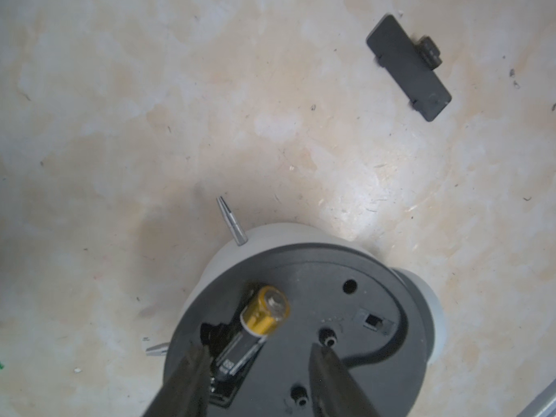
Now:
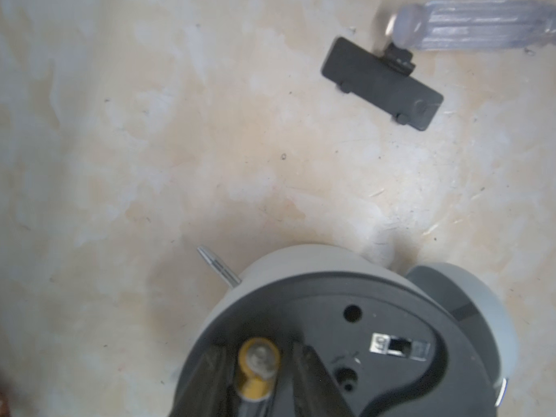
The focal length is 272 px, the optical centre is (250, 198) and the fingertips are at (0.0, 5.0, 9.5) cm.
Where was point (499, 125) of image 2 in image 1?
[481, 136]
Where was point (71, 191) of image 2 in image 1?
[92, 73]
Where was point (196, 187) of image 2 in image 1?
[226, 111]
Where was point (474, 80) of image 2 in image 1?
[475, 93]
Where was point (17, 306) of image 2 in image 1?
out of view
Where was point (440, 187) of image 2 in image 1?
[427, 175]
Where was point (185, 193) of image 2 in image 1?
[213, 114]
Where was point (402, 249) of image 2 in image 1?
[386, 219]
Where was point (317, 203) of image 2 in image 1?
[330, 159]
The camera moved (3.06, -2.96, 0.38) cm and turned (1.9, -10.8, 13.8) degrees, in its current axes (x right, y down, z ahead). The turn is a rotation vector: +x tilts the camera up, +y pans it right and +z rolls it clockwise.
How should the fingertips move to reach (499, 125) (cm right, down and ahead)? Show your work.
Match in image 1: (481, 136)
Lens distortion: small
Corrected for the turn = (481, 136) rotated by (-1.9, 10.8, -13.8) degrees = (556, 64)
Shift in y = 64 - 125 = -61 px
Pixels from centre = 64 - 198 = -134 px
Depth = (focal length * move down - pixels from centre * move ahead) / shift = (272 * (-2.96) - (-134) * 0.38) / (-61) = (-805.12 - (-50.92)) / (-61) = -754.2 / (-61) = 12.4 cm
Right of the camera = (x - centre x) * depth / focal length = (499 - 250) * 12.4 / 272 = 11.4 cm
Down from the camera = (y - centre y) * depth / focal length = (125 - 198) * 12.4 / 272 = -3.3 cm
Offset = (right, down, depth) - fingertips = (11.4, -3.3, 12.4) - (0.0, 5.0, 9.5) = (11.4, -8.3, 2.9) cm
If I closed now, would that point be between the fingertips? no
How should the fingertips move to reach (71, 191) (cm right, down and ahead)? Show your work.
Match in image 1: (92, 73)
Lens distortion: small, but non-square pixels can throw off triangulation
Estimated depth: about 13.3 cm
Right of the camera = (x - centre x) * depth / focal length = (71 - 250) * 13.3 / 272 = -8.8 cm
Down from the camera = (y - centre y) * depth / focal length = (191 - 198) * 13.3 / 272 = -0.3 cm
Offset = (right, down, depth) - fingertips = (-8.8, -0.3, 13.3) - (0.0, 5.0, 9.5) = (-8.8, -5.3, 3.8) cm
If I closed now, would that point be between the fingertips? no
